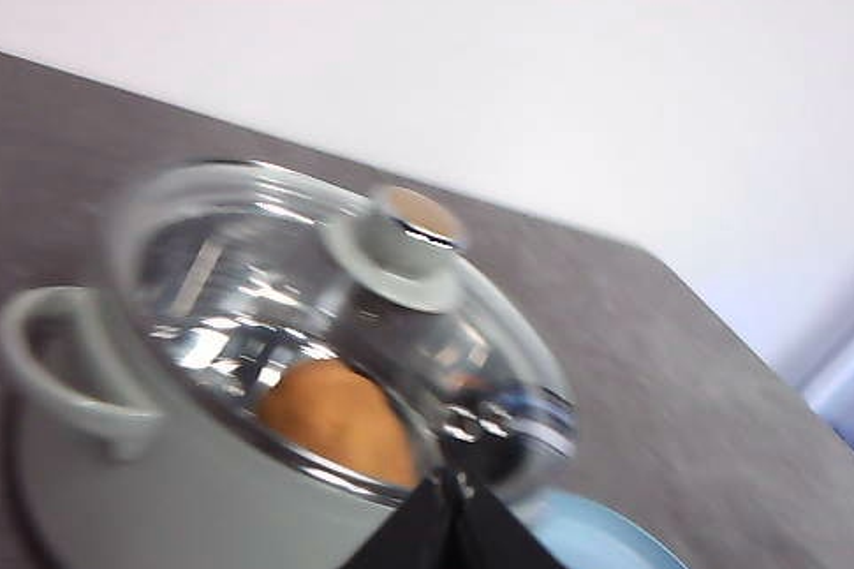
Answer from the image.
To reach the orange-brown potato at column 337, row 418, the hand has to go left.
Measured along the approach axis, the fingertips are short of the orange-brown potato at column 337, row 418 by 20.8 cm.
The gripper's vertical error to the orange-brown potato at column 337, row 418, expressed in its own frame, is 9.1 cm down.
